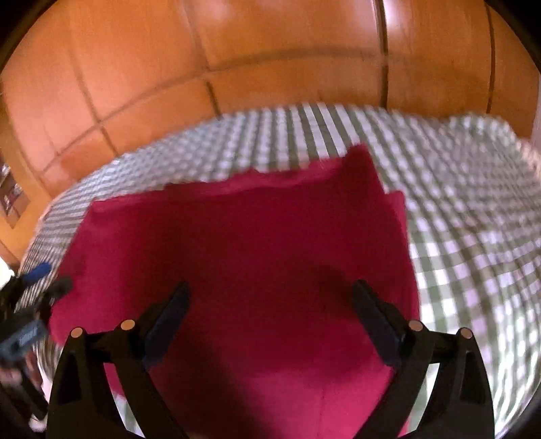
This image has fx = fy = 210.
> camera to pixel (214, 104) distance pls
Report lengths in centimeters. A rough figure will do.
42 centimeters
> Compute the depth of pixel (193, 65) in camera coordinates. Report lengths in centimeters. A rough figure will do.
34 centimeters
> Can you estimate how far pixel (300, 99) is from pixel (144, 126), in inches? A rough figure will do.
17 inches
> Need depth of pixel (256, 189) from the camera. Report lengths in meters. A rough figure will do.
0.20 meters
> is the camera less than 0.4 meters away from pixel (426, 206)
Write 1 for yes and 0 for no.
1
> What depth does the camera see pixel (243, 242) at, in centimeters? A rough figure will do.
17 centimeters
